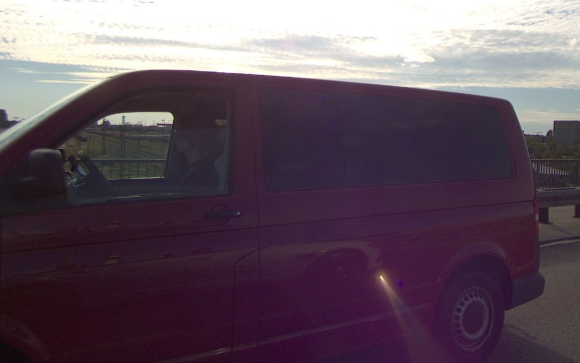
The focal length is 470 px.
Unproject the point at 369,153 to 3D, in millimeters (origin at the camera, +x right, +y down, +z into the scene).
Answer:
(748, -251, 4368)

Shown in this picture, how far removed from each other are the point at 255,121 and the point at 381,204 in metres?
0.93

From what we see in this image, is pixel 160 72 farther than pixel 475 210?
No

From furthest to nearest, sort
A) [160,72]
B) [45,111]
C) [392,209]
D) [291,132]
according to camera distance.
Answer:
1. [291,132]
2. [392,209]
3. [160,72]
4. [45,111]

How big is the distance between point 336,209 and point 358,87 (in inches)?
30.8

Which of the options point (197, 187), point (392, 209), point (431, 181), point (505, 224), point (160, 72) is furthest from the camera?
point (505, 224)

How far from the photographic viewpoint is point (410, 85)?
318 cm

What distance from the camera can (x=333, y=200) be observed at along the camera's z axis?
2752mm

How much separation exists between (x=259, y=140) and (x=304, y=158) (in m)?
2.01

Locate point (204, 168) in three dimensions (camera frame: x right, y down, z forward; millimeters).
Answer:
(-499, -76, 2861)

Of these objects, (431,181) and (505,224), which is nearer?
(431,181)

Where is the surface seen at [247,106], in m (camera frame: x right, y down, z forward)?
(-0.23, -0.40, 2.59)

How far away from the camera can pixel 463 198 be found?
324 centimetres

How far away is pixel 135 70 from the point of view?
246 centimetres

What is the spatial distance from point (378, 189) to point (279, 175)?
0.70 metres

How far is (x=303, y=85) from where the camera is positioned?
9.28 ft

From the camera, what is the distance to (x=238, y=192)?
8.35 ft

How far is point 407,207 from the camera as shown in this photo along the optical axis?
118 inches

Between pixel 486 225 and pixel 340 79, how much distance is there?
4.84ft

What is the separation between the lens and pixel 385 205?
2931 millimetres

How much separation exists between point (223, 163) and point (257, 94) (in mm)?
478

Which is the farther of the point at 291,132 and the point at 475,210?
the point at 291,132

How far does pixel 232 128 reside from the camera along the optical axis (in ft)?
8.54
